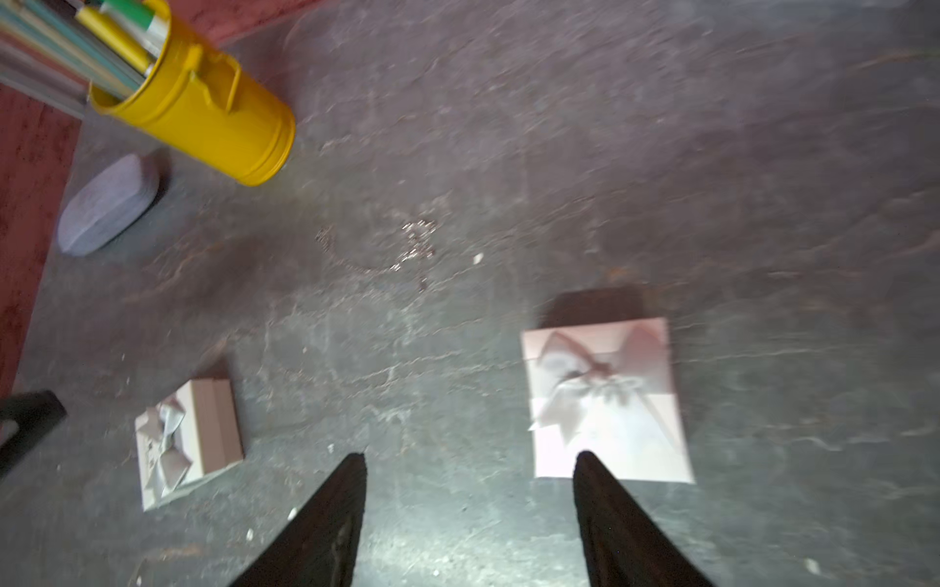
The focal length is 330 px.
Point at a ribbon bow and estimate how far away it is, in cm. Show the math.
Pixel: (164, 417)
Endpoints: (158, 404), (172, 491)
Apparent span = sqrt((172 - 158)^2 + (491 - 404)^2) = 88 px
Actual span: about 6.9 cm
Depth = focal length * actual span / apparent span = 330 * 6.9 / 88 = 25.9 cm
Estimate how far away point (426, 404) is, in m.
0.242
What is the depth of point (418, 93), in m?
0.295
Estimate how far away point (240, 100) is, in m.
0.285
